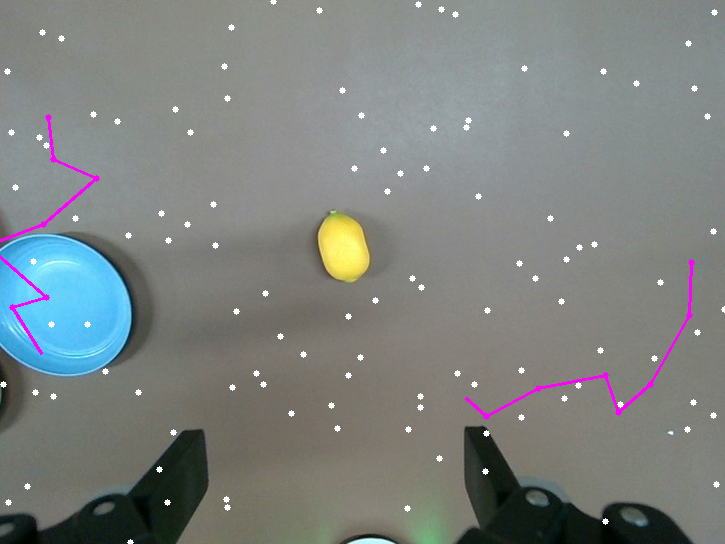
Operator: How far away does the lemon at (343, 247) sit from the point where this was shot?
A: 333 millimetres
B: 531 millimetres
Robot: B
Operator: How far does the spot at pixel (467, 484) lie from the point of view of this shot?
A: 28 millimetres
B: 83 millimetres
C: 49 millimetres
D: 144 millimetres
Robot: D
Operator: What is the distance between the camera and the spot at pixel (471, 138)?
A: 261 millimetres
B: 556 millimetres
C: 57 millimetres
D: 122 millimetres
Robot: B
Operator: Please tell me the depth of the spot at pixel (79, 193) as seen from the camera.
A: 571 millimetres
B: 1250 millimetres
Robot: A
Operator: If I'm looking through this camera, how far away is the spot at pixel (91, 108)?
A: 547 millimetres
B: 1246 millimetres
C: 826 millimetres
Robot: A
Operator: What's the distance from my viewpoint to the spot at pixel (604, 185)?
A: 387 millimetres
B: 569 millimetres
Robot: B
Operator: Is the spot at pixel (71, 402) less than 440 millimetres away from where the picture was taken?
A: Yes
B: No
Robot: B
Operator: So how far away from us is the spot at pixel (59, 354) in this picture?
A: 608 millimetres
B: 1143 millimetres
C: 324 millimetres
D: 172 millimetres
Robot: A
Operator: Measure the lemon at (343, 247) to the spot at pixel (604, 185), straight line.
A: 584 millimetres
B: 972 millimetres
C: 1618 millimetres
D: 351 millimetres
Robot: D
